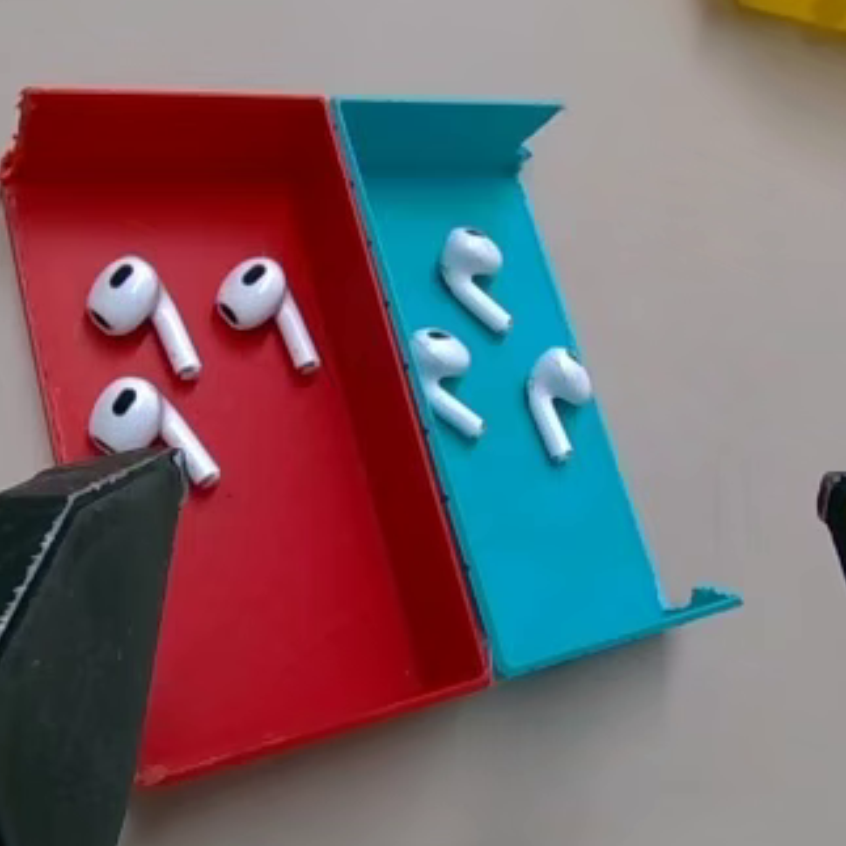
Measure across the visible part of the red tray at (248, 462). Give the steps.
Physical size: about 14.8 cm
Edge pixels: (156, 96), (316, 733)
Size in pixels = sqrt((316 - 156)^2 + (733 - 96)^2) = 657 px
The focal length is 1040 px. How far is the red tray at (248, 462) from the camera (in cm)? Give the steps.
Distance = focal length * physical size / size in pixels = 1040 * 14.8 / 657 = 23.4 cm
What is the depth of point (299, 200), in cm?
26.9
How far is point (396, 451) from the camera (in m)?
0.242
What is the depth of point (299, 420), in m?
0.254
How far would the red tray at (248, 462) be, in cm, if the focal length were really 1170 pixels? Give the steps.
Distance = focal length * physical size / size in pixels = 1170 * 14.8 / 657 = 26.4 cm
